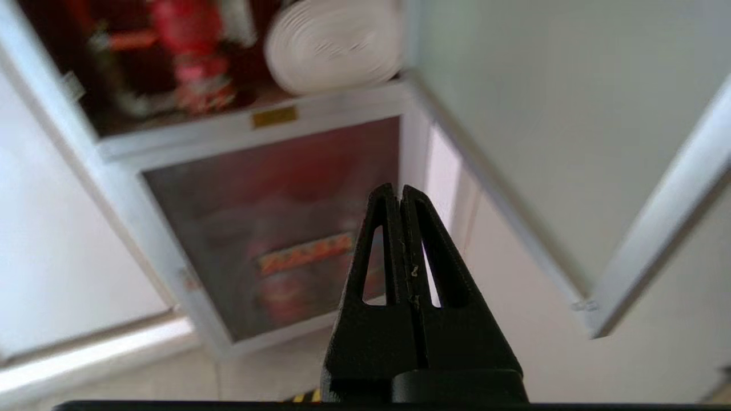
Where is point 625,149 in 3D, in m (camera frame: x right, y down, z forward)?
(0.230, -0.050, 0.326)

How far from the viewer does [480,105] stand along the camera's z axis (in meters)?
0.52

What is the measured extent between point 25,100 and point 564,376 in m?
1.19

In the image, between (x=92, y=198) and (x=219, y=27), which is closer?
(x=219, y=27)

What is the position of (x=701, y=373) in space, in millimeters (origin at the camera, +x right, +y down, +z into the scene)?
(380, 191, 415)

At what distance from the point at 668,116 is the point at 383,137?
23.55 inches

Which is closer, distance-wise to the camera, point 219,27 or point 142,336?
point 219,27

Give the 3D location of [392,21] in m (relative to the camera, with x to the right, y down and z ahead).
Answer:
(0.050, -0.360, 0.717)

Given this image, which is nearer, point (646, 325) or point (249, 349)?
point (646, 325)

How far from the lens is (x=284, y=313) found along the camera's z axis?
1.13 m

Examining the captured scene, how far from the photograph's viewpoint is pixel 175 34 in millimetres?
620

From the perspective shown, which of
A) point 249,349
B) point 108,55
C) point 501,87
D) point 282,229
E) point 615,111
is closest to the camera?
point 615,111

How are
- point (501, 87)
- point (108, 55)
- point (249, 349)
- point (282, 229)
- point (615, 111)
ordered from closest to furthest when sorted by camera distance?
point (615, 111) → point (501, 87) → point (108, 55) → point (282, 229) → point (249, 349)

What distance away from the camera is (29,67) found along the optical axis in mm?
542

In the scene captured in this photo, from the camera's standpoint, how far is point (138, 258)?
108.0 cm

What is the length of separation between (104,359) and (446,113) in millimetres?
1394

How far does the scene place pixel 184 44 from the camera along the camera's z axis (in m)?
0.63

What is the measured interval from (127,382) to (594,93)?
1.59 metres

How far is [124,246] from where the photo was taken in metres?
1.04

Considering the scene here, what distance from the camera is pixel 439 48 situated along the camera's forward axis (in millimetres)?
611

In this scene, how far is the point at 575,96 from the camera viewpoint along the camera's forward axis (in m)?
0.36

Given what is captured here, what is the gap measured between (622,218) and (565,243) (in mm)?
85

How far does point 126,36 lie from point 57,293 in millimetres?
856
